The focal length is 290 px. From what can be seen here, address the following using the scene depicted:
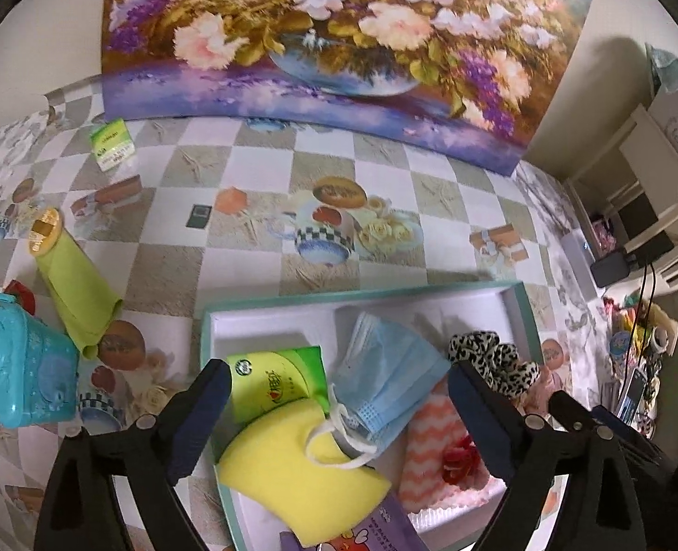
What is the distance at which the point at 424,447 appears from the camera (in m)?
0.169

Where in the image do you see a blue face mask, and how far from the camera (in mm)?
(386, 384), 178 mm

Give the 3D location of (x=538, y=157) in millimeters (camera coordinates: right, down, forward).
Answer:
(383, -231, 417)

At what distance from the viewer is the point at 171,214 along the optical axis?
223 millimetres

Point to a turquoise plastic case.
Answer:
[18,365]

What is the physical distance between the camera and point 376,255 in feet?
0.829

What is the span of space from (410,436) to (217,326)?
6.39 inches

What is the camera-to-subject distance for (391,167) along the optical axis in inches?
11.93

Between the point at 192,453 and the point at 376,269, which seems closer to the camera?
the point at 192,453

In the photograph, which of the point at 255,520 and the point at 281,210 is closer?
the point at 255,520

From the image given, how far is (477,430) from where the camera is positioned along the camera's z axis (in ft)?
0.256

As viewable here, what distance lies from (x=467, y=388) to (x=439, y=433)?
0.112m

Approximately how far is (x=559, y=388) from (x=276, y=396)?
0.325 metres

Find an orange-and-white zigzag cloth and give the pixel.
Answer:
(437,453)

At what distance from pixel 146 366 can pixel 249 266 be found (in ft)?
0.382

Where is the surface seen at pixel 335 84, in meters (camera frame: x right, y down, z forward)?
(-0.004, -0.213, 0.267)

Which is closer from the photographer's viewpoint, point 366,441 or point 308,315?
point 366,441

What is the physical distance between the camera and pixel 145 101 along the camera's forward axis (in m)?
0.241

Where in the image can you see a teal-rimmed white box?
(362,293)

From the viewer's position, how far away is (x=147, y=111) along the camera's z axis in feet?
0.826

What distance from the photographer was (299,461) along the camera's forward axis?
5.06 inches

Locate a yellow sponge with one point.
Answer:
(293,467)

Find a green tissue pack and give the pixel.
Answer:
(274,379)
